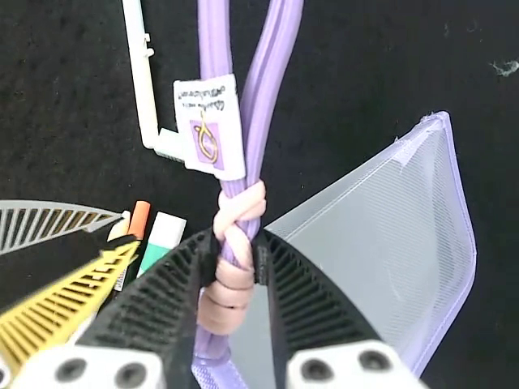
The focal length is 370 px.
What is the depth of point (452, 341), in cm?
27.0
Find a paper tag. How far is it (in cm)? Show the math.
Position in the image: (206, 104)
Opposite edges: (203, 80), (215, 175)
Size in pixels = sqrt((215 - 203)^2 + (175 - 80)^2) = 96 px
Real size ≈ 2.7 cm
Depth = focal length * real size / size in pixels = 370 * 2.7 / 96 = 10.4 cm
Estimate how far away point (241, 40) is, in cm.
27.4
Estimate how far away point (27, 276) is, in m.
0.138
